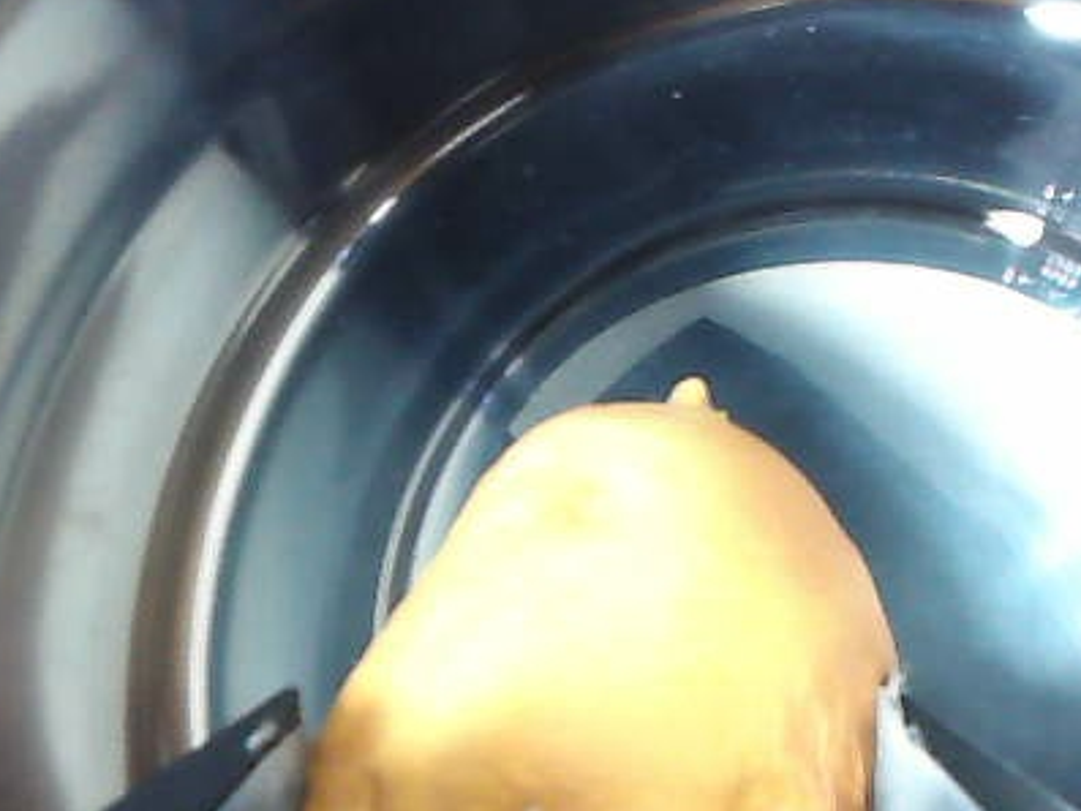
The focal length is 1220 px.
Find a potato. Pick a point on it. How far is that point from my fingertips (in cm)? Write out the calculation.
Where the fingertips would meet: at (587, 722), depth ≈ 13.4 cm
Potato: at (594, 760), depth ≈ 11.1 cm
Forward = object depth - fingertip depth = 11.1 - 13.4 = -2.3 cm
Right of the fingertips ≈ 0.1 cm
Down from the fingertips ≈ -0.1 cm
Total distance = √(forward² + right² + down²) = √((-2.3)² + 0.1² + (-0.1)²) = 2.3 cm
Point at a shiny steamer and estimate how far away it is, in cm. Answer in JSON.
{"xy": [23, 382], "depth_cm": 14.1}
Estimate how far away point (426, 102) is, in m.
0.166
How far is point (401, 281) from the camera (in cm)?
18.3
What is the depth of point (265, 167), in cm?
15.6
